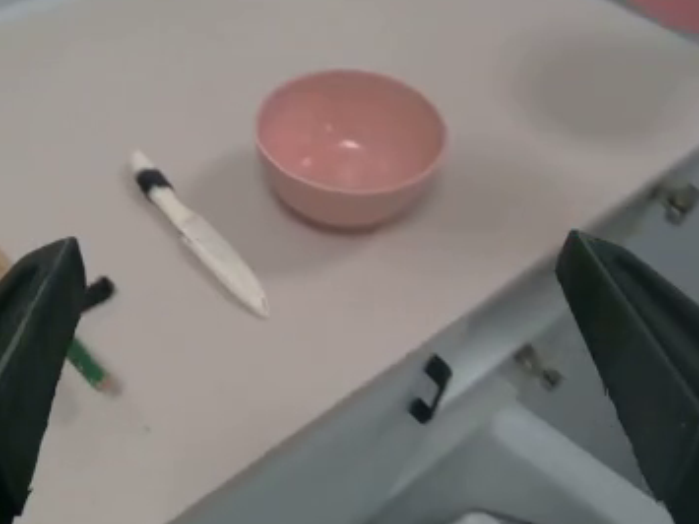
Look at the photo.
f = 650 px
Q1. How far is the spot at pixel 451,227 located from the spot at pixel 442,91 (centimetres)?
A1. Somewhere around 19.2 centimetres.

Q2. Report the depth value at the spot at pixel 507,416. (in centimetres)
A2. I'd say 129.6 centimetres.

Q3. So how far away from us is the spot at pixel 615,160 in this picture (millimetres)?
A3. I'd estimate 631 millimetres.

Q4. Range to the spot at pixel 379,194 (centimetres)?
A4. Around 45.2 centimetres.

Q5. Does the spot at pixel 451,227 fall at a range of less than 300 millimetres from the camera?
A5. no

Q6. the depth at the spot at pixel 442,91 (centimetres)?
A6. The depth is 66.8 centimetres.

